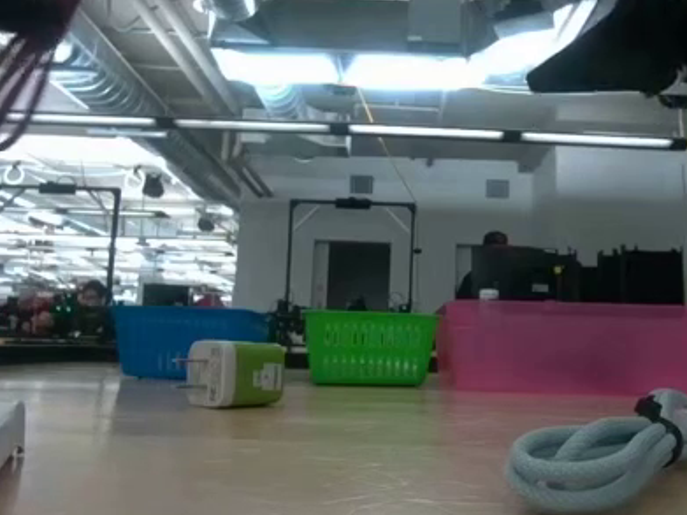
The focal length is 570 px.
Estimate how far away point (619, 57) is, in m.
0.32
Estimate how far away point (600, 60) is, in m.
0.32
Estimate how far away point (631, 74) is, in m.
0.32
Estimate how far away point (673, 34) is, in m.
0.29
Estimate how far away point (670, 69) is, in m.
0.30
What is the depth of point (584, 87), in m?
0.34
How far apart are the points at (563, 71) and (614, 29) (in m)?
0.03
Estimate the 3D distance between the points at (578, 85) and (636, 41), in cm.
3.7
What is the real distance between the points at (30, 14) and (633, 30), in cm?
30.3
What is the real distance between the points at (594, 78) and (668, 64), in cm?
4.0
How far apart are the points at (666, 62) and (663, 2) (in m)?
0.03
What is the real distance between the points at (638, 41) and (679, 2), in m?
0.03
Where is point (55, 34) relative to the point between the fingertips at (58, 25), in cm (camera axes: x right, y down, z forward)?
-0.2, 0.4, 0.1
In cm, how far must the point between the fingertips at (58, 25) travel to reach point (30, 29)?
1.2
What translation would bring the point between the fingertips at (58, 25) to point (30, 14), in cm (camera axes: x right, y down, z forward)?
-0.7, 0.0, -1.0
